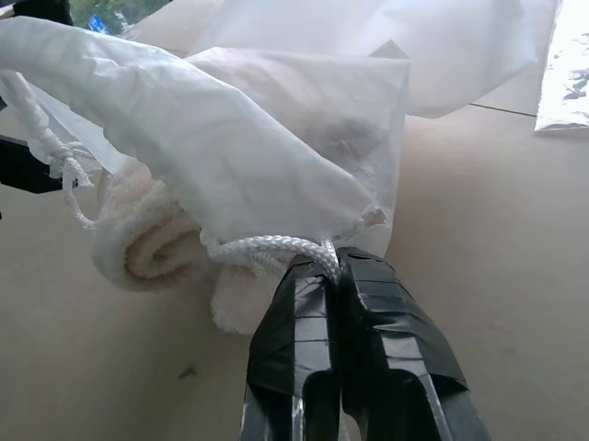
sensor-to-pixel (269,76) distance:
5.2 inches
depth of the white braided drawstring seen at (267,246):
3.3 inches
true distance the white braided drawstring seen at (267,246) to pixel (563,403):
4.4 inches
